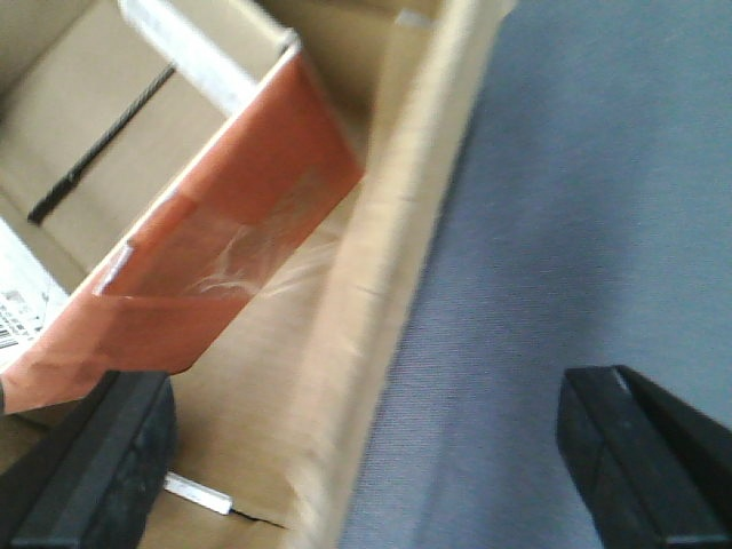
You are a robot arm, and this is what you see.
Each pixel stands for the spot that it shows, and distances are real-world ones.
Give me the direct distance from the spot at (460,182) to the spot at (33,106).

Around 26.8 cm, point to point.

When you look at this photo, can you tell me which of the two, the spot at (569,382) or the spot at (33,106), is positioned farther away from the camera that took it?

The spot at (33,106) sits farther back.

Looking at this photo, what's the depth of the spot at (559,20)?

31.5 cm.

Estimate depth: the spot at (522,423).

It's roughly 29.0 cm from the lens.

